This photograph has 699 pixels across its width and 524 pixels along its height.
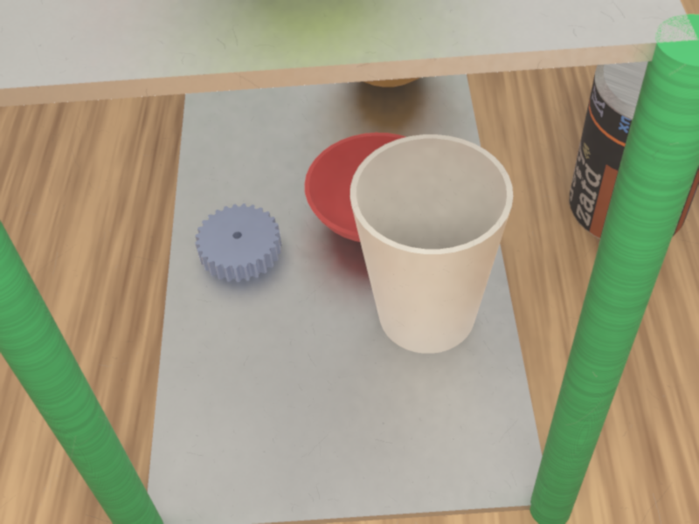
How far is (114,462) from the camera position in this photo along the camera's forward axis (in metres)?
0.384

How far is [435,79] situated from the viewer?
26.08 inches

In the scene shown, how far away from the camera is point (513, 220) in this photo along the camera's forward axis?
22.93 inches

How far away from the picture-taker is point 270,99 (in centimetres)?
65.8

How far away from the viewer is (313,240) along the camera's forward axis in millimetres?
572

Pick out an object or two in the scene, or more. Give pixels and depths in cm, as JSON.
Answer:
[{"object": "gear", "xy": [238, 242], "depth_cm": 55.7}, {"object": "cup", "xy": [430, 213], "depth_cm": 51.0}]

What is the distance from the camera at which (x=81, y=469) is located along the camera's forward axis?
0.379m

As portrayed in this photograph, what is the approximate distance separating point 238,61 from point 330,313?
0.316 m

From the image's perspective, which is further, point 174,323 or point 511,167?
point 511,167

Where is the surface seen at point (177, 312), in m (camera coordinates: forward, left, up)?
(0.543, 0.104, -0.030)

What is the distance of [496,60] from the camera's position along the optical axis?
23.1cm

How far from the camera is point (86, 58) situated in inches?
9.28

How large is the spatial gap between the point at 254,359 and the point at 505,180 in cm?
17.8

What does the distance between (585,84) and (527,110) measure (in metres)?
0.053

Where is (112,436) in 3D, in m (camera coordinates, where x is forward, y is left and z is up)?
(0.377, 0.099, -0.073)

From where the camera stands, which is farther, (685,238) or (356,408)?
(685,238)

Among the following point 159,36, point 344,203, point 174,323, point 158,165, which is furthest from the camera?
point 158,165

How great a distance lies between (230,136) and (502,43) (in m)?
0.423
